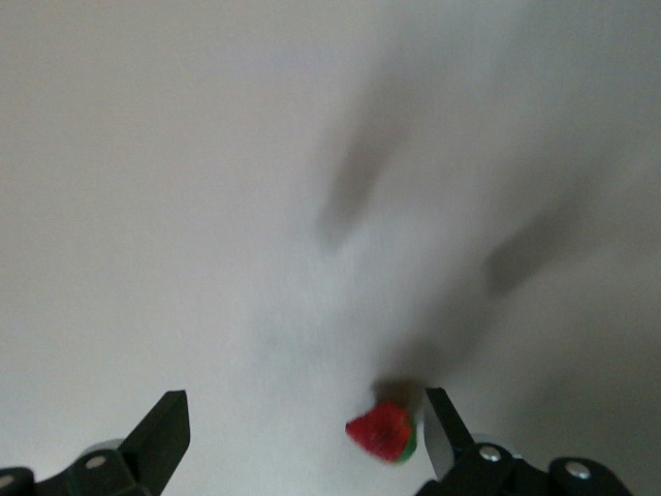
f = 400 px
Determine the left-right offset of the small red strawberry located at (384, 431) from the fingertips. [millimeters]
right 38
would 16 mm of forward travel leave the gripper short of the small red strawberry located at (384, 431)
yes
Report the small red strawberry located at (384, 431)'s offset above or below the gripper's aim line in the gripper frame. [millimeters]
down 38
